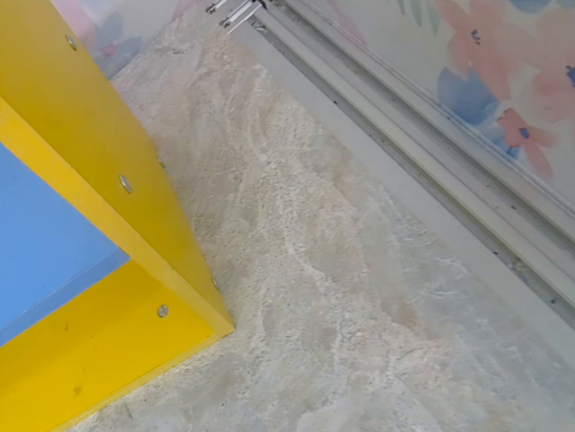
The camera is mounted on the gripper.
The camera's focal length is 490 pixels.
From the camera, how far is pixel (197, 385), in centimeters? Roughly 33.0 cm
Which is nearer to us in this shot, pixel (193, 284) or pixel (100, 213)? Pixel (100, 213)
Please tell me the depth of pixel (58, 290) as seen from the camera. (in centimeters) Roughly 21.7 cm
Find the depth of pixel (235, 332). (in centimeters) Roughly 34.2 cm
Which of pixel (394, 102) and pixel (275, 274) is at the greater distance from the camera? Pixel (394, 102)
